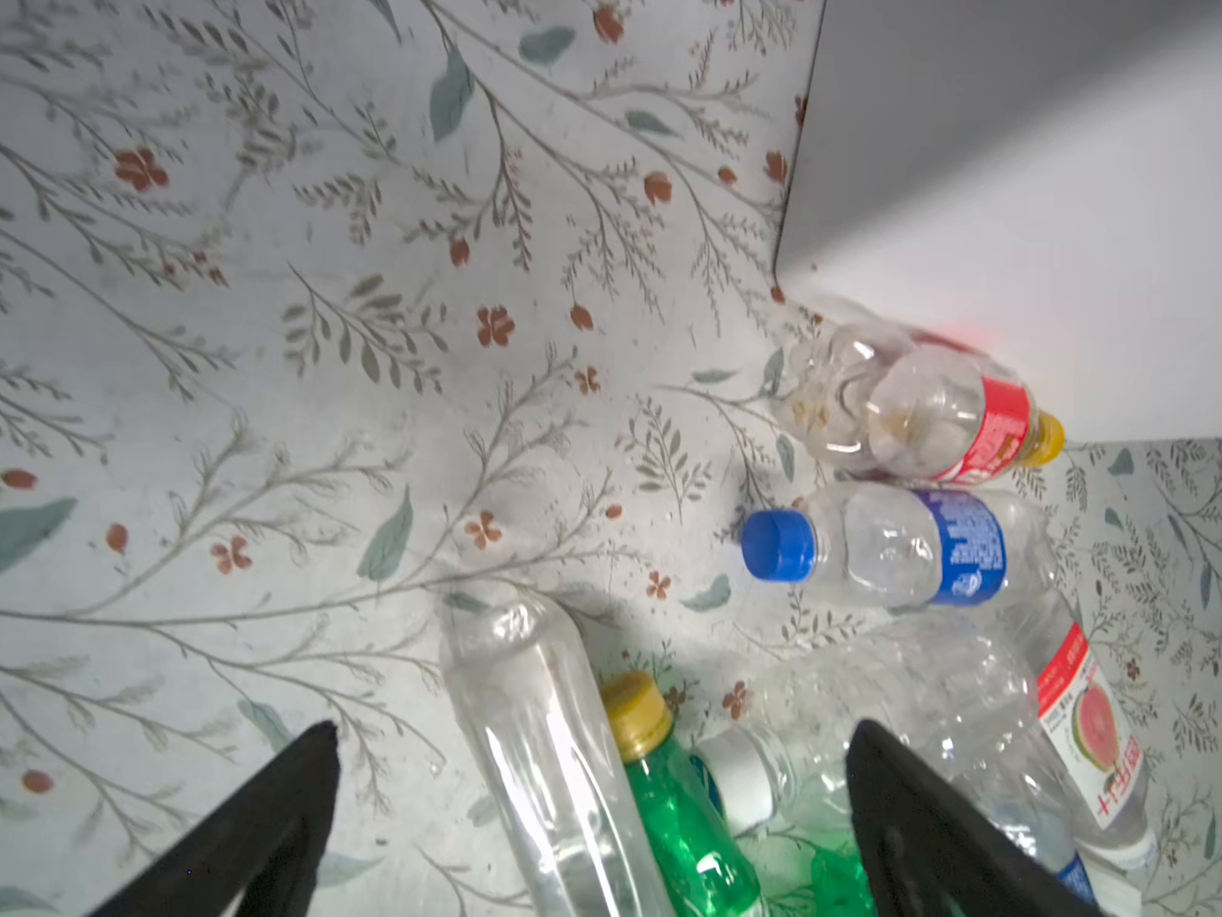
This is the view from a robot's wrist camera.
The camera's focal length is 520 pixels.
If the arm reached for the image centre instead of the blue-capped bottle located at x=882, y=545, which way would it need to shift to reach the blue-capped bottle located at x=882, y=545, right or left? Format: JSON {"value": "right"}
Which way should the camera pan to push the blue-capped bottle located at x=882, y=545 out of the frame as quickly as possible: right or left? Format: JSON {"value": "left"}
